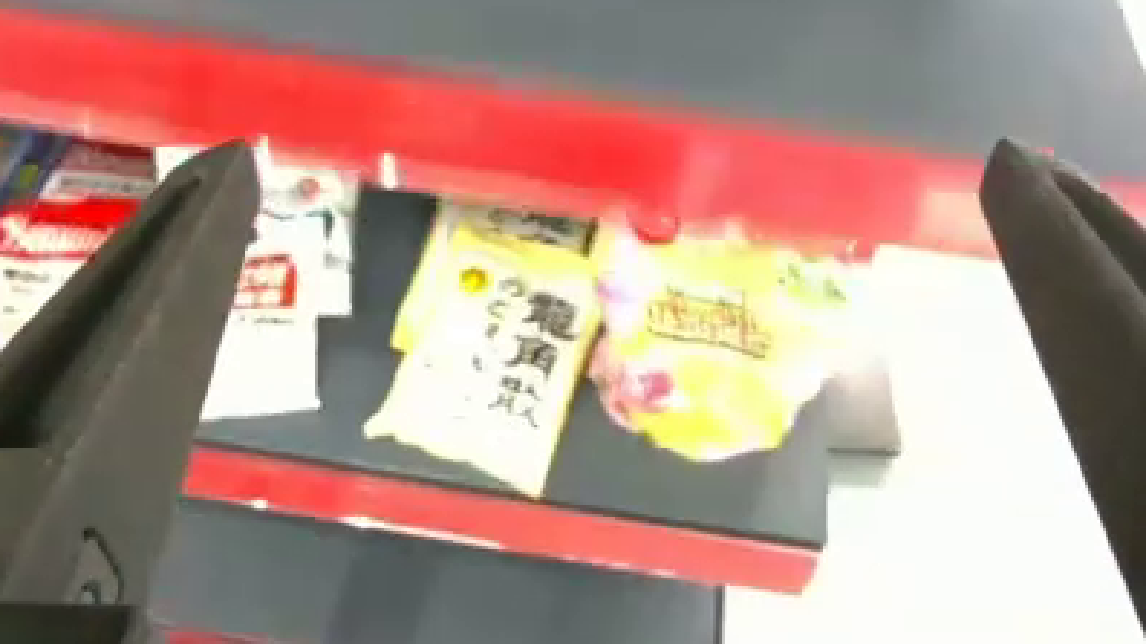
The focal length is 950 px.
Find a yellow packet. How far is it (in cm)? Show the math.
Position in the image: (477, 402)
Edges: (452, 461), (531, 243)
Span in pixels = √((531 − 452)² + (461 − 243)²) = 232 px
Actual span ≈ 18.5 cm
Depth = focal length × actual span / span in pixels = 950 × 18.5 / 232 = 75.8 cm
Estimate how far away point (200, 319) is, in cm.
10.5
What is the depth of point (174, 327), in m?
0.097
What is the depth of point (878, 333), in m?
1.341
